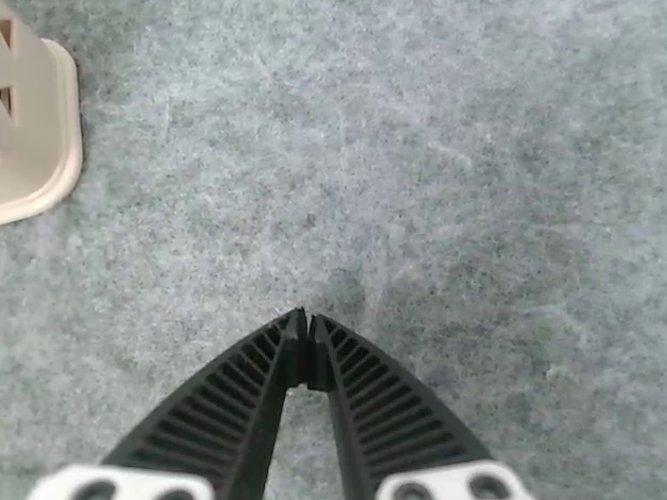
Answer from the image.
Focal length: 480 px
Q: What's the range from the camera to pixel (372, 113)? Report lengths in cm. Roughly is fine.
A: about 16 centimeters
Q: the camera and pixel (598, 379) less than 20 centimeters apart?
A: yep
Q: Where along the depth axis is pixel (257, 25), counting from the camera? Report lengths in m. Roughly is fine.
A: about 0.17 meters
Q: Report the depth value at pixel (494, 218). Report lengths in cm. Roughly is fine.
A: about 14 centimeters
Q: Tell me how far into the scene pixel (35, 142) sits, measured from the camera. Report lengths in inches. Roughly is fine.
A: about 6 inches
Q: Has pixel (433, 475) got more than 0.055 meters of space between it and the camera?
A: yep
